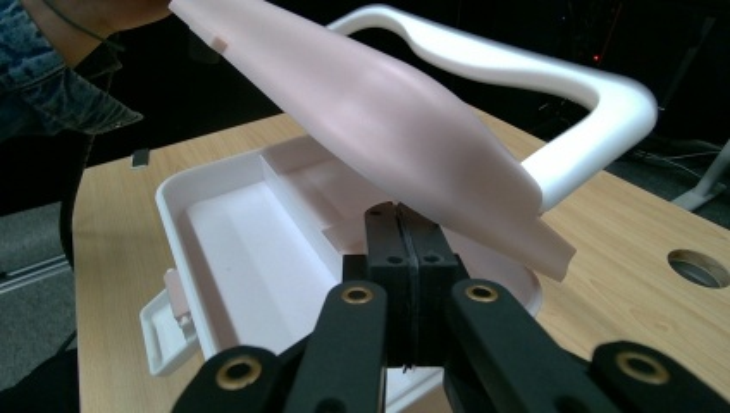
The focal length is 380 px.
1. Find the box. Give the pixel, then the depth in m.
(233, 233), 0.26 m
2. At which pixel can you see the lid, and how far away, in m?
(405, 112), 0.08 m
